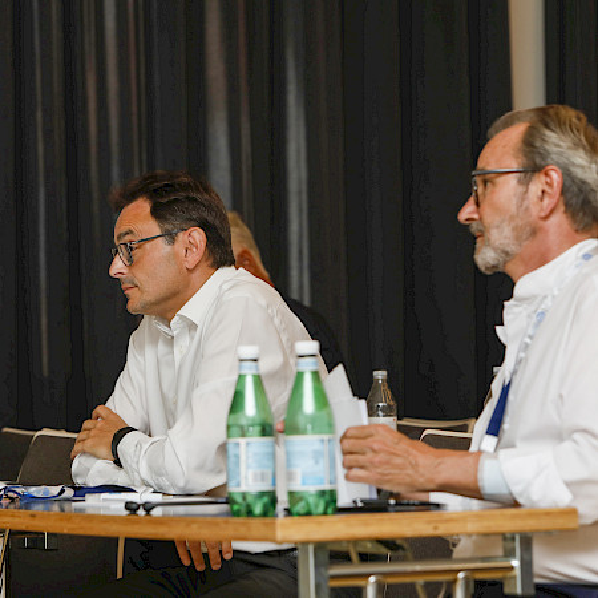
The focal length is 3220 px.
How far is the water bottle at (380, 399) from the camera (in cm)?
568.4
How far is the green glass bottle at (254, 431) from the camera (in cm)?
435.5
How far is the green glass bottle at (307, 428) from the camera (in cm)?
430.6
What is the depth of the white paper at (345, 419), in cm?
446.9
